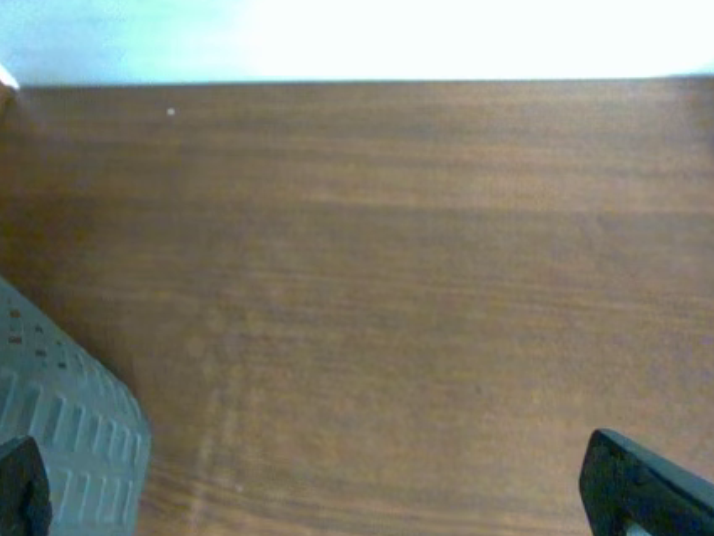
Input: Compute the depth of the point at (269, 365) in camera coordinates.
Output: About 17.6 inches from the camera.
Input: Compute the depth of the point at (239, 106) in camera coordinates.
Output: About 22.7 inches from the camera.
Input: Compute the depth of the point at (489, 498) in camera coordinates.
Output: About 15.2 inches from the camera.
Input: Compute the depth of the point at (111, 29) in camera coordinates.
Output: About 21.7 inches from the camera.
Input: Compute the depth of the point at (573, 217) in camera coordinates.
Output: About 18.7 inches from the camera.
Input: Compute the depth of the point at (390, 135) in camera coordinates.
Output: About 21.1 inches from the camera.
Input: What's the depth to the point at (121, 175)?
Output: The camera is 21.9 inches from the point at (121, 175).
Input: need distance the point at (111, 29) to the point at (489, 498)
Output: Somewhere around 22.1 inches.
